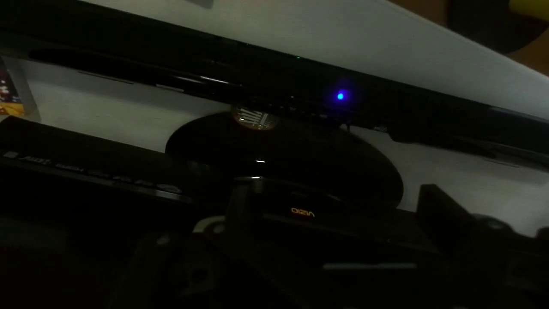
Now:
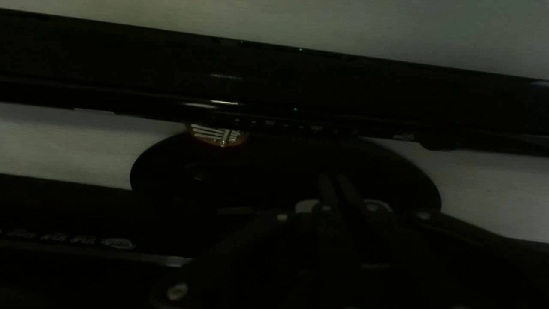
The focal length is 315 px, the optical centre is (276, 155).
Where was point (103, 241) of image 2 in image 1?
[158, 185]
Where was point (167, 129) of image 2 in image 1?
[201, 111]
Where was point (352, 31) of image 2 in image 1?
[351, 52]
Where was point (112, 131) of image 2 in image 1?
[159, 108]
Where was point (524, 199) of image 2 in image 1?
[464, 193]
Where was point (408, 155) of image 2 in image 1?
[381, 150]
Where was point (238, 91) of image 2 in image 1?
[272, 84]
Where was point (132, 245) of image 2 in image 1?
[179, 190]
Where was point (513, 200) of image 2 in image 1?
[456, 194]
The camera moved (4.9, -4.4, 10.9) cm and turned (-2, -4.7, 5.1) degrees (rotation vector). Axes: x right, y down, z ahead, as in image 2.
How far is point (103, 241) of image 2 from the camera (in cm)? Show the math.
Match in image 1: (158, 185)
Lens distortion: small
With the camera's turn undone = (158, 185) rotated by (2, 4.7, -5.1) degrees = (189, 182)
Shift in x = 189 - 103 = 86 px
Pixels from centre = 189 - 276 = -87 px
Depth = (focal length × move right - pixels from centre × move ahead) / shift = (315 × 4.9 - (-87) × 10.9) / 86 = (1543.5 - (-948.3)) / 86 = 2491.8 / 86 = 29.0 cm
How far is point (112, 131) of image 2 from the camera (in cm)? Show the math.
Match in image 1: (159, 108)
Lens distortion: small
With the camera's turn undone = (159, 108) rotated by (2, 4.7, -5.1) degrees = (183, 107)
Shift in x = 183 - 112 = 71 px
Pixels from centre = 183 - 276 = -93 px
Depth = (focal length × move right - pixels from centre × move ahead) / shift = (315 × 4.9 - (-93) × 10.9) / 71 = (1543.5 - (-1013.7)) / 71 = 2557.2 / 71 = 36.0 cm
